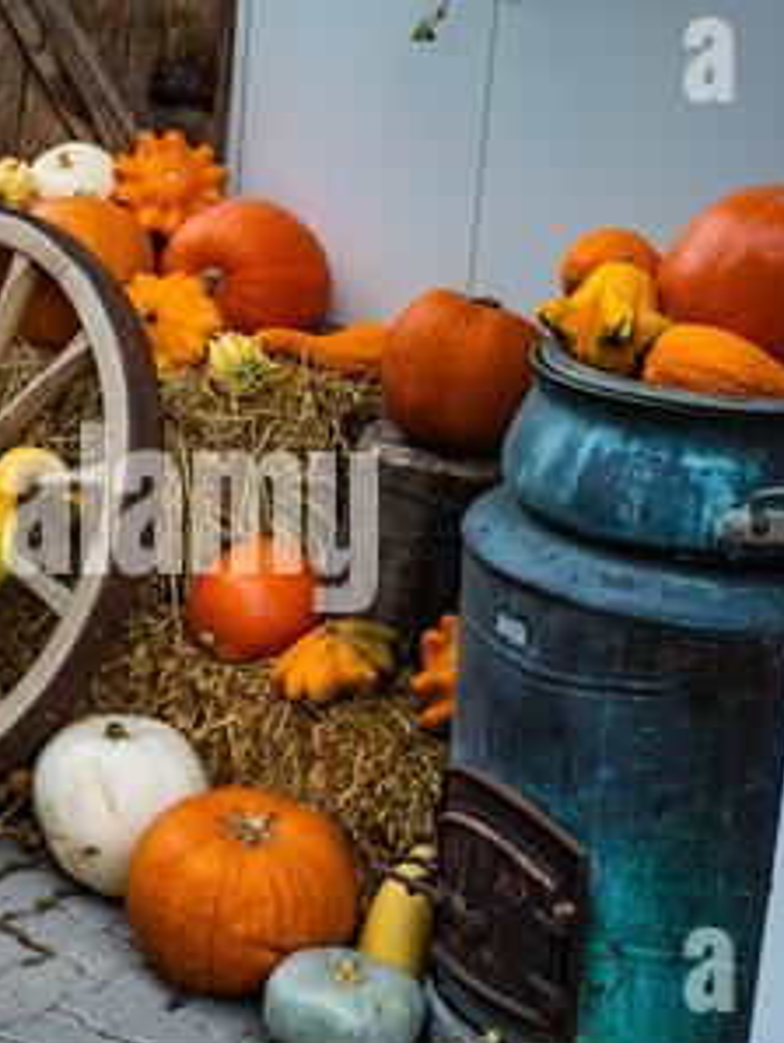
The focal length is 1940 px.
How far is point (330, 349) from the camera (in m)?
4.727
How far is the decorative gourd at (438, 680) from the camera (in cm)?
399.8
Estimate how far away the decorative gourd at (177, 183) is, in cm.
525.0
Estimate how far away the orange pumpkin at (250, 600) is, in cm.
431.6
